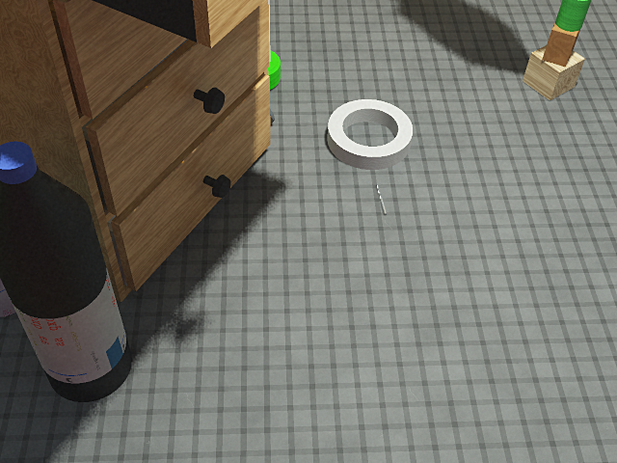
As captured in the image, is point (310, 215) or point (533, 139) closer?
point (310, 215)

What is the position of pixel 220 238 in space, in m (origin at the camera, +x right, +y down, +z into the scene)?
(-0.108, 0.009, 0.928)

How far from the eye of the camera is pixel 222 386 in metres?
0.800

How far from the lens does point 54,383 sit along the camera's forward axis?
30.23 inches

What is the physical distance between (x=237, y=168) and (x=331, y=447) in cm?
37.4

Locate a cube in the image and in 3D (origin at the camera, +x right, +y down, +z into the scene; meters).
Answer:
(551,74), at (0.347, -0.223, 1.085)

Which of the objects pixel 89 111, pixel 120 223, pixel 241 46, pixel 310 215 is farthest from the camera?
pixel 310 215

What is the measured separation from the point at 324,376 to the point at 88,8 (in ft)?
1.430

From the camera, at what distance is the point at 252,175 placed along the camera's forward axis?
998mm

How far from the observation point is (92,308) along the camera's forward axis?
68.2cm

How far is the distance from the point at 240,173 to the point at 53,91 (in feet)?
1.191

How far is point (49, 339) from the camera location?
690 millimetres

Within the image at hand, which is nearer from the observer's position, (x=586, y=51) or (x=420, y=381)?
(x=420, y=381)

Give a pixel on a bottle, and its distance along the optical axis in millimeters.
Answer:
(59, 280), 630 millimeters

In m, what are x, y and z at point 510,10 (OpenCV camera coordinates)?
(0.334, -0.366, 1.258)

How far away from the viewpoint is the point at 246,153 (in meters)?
0.965

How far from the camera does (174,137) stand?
2.610 feet

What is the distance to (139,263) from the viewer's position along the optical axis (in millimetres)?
840

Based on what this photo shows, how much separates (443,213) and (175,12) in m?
0.533
